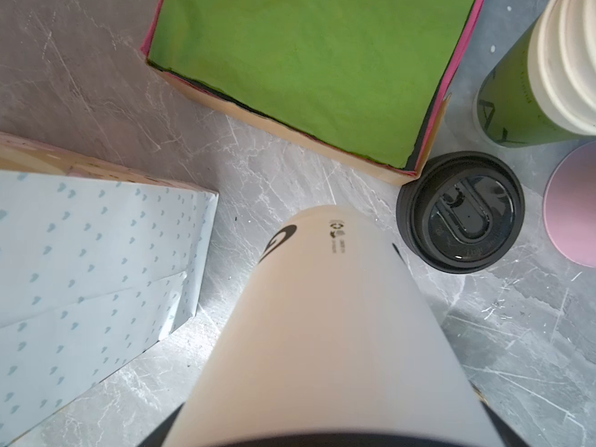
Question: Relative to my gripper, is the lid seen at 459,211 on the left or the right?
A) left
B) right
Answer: B

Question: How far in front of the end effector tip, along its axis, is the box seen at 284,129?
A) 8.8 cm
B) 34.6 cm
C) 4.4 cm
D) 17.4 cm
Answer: D

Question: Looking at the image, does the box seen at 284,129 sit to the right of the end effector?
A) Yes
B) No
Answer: B

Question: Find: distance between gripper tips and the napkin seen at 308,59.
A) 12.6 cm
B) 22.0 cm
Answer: B

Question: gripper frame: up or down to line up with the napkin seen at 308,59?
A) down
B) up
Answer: B

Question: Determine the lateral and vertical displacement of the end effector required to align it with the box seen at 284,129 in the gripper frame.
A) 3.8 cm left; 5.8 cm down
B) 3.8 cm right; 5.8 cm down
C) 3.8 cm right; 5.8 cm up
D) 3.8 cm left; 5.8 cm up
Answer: D

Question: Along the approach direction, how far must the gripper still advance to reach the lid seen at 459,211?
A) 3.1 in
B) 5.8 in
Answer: B

